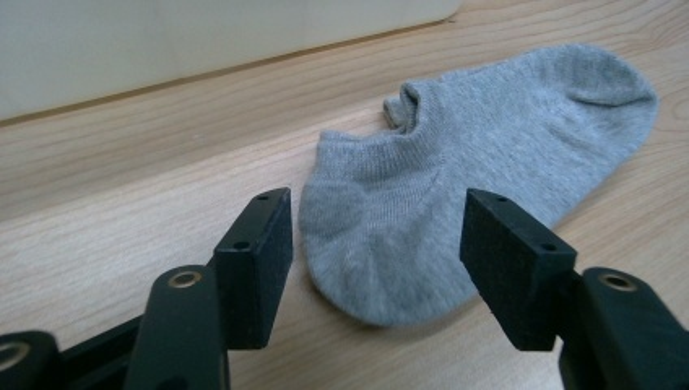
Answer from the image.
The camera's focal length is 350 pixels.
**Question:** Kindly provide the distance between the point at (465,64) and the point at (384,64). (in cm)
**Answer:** 4.7 cm

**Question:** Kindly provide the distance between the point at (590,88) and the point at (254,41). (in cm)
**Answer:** 16.9 cm

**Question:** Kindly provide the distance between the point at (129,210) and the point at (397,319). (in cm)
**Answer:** 10.0 cm

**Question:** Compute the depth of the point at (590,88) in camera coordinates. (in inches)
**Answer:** 7.1 in

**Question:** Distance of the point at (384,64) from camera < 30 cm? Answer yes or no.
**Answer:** yes

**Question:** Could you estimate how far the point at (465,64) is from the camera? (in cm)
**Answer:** 19.2 cm

